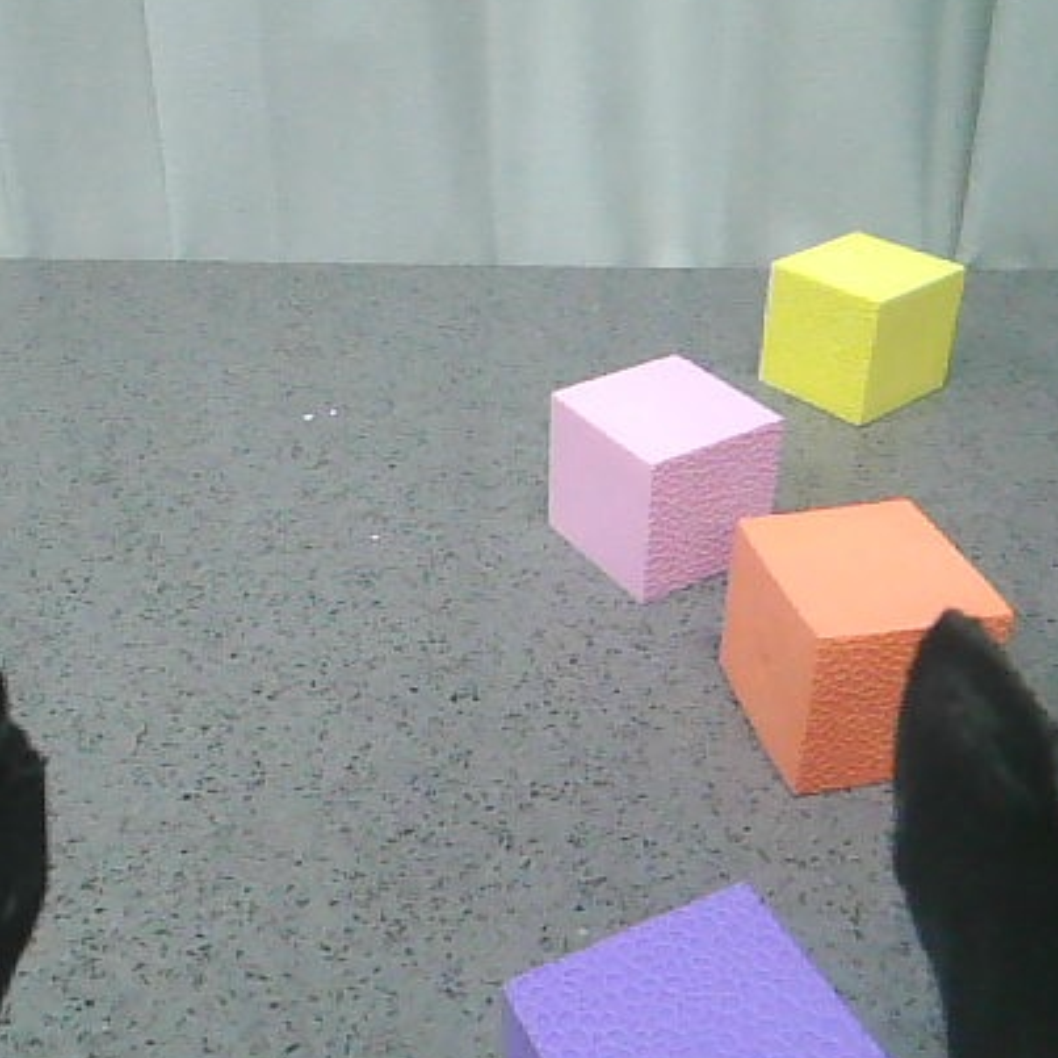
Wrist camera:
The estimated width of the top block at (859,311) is 0.085 metres.
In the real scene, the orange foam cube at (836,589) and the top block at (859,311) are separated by 0.216 metres, point to point.
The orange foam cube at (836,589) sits 0.370 metres from the camera.
